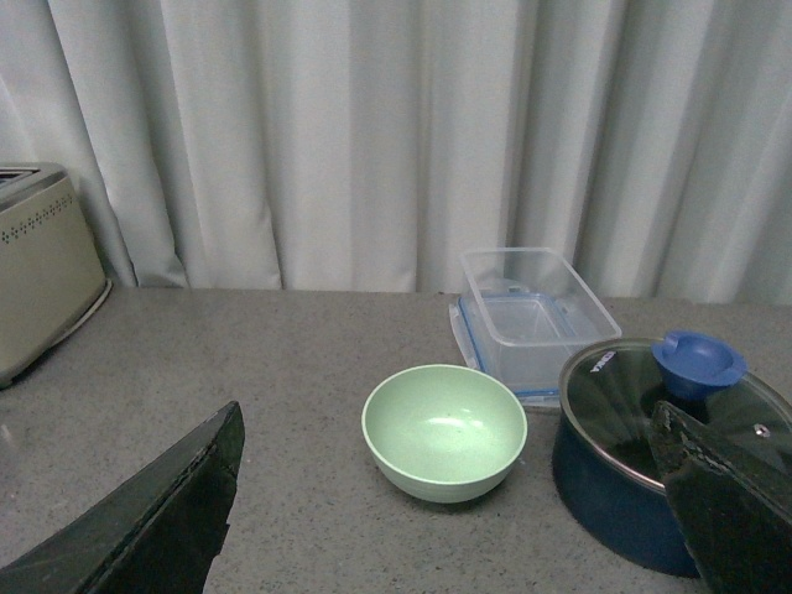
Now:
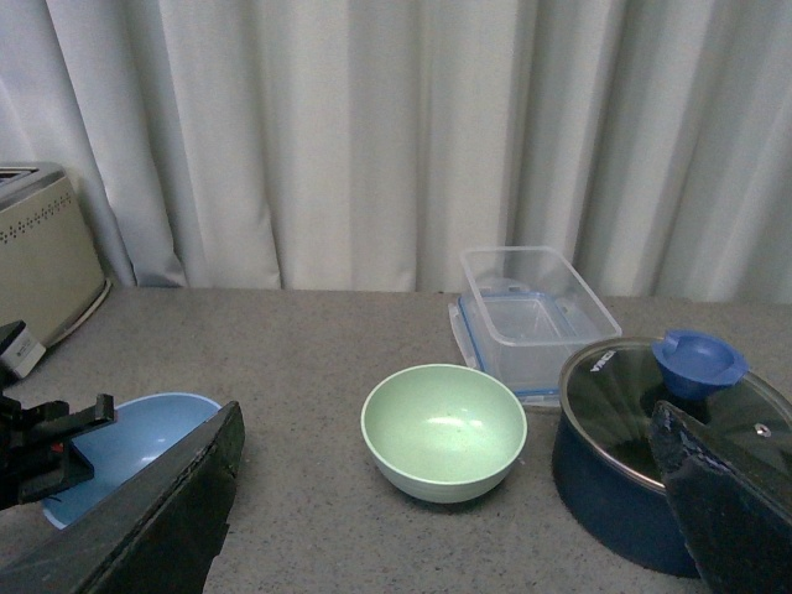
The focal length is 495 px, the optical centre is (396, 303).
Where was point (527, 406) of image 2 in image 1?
[528, 406]
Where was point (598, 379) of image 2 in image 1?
[598, 379]
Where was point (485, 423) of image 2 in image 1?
[485, 424]
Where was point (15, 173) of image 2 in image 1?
[16, 174]
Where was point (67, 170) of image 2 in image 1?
[68, 170]
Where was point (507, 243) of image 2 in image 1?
[508, 244]
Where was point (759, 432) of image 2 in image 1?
[758, 432]
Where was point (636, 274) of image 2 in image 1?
[636, 275]
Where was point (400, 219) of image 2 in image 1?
[400, 220]
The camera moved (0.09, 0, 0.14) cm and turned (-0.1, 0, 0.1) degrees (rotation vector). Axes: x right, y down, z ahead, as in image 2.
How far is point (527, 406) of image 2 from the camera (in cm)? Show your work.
In image 1: (528, 406)
Lens distortion: small
With the camera's turn undone = (528, 406) rotated by (0.1, 0, -0.1) degrees = (528, 405)
Parallax in x = 528 - 527 = 1 px, too small to triangulate
Depth by eye ≈ 49.5 cm
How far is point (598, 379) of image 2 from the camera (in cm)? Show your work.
In image 1: (598, 379)
Lens distortion: small
With the camera's turn undone = (598, 379) rotated by (0.1, 0, -0.1) degrees = (598, 378)
Parallax in y = 378 - 379 = -1 px, too small to triangulate
Depth by eye ≈ 40.2 cm
